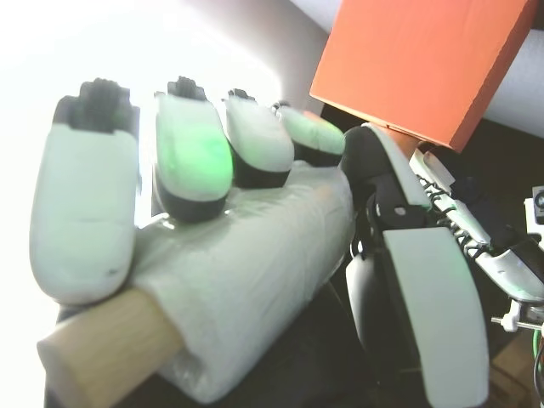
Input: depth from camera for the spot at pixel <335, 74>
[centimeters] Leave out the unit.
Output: 17.1
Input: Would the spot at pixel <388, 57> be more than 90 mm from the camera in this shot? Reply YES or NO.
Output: YES
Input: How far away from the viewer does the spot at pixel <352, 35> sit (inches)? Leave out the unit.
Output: 6.3
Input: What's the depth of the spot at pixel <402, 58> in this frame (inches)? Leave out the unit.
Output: 5.7
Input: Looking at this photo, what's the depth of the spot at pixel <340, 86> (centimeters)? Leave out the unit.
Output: 17.0
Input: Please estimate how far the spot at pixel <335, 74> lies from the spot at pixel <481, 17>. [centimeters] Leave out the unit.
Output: 7.8
